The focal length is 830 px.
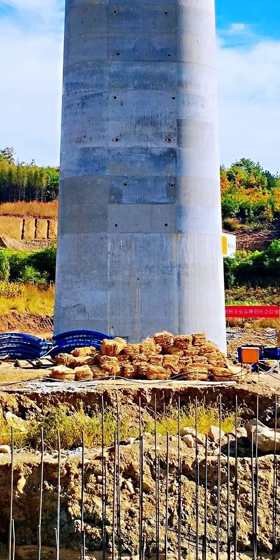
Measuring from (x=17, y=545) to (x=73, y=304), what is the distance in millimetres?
9570

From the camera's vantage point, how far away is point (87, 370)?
49.2 ft

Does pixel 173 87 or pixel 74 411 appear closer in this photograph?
pixel 74 411

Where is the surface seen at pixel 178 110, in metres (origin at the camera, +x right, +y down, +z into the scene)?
(0.94, -4.09, 19.96)

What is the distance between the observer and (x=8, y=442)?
12419mm

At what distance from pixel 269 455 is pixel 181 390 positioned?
201 centimetres

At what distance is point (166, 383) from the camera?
47.8ft

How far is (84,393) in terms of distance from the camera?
13.5 m

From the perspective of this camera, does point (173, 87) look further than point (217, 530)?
Yes

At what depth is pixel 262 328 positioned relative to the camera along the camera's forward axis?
3813cm

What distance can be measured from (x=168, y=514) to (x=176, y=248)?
984 cm

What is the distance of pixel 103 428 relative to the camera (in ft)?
38.4

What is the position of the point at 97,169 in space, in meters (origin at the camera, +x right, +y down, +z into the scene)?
(-1.02, -2.65, 19.89)

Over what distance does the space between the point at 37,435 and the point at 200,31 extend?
1198cm

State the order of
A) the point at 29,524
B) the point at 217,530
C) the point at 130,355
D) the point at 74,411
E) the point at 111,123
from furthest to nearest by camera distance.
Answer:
1. the point at 111,123
2. the point at 130,355
3. the point at 74,411
4. the point at 29,524
5. the point at 217,530

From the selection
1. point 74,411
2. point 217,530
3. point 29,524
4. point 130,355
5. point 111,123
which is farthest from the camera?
point 111,123

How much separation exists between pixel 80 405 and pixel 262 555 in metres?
3.86

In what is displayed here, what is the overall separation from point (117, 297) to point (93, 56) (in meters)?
5.94

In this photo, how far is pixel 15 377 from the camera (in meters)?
14.9

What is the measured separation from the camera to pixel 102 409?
12130mm

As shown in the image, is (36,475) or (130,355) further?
(130,355)

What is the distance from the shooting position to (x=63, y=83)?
2080 centimetres

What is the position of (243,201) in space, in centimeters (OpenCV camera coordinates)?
(872, -667, 6979)
